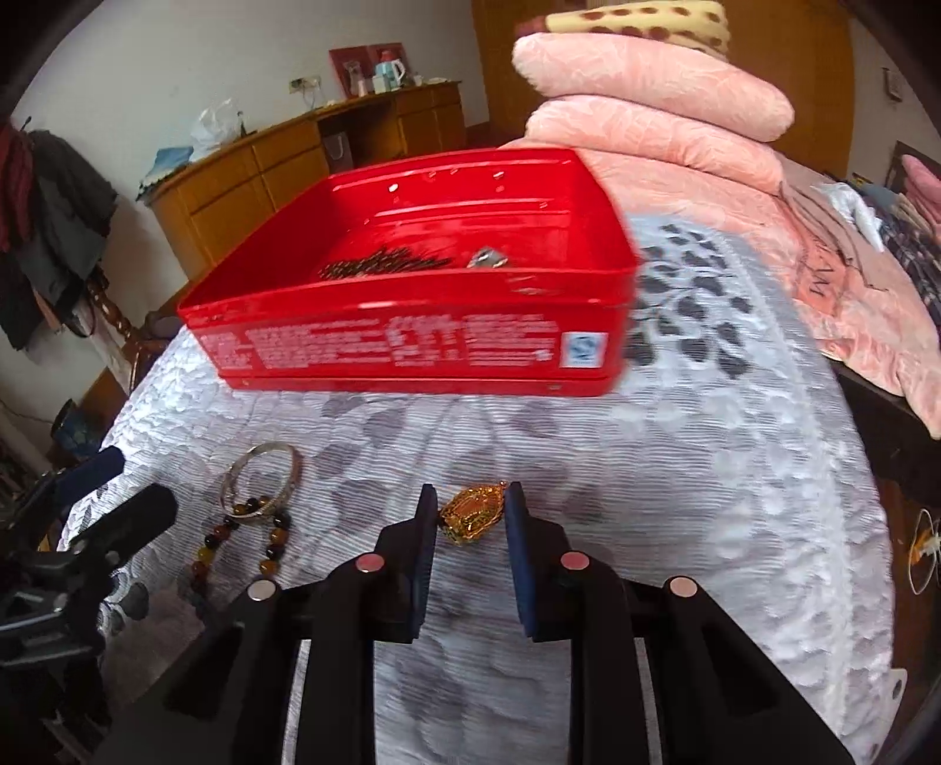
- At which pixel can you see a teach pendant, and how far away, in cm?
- I don't see any teach pendant in this image.
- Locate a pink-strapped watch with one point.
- This photo doesn't show any pink-strapped watch.
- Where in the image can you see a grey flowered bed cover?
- (734, 471)
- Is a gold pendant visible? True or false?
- true
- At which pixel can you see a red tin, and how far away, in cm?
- (411, 348), 15.5cm
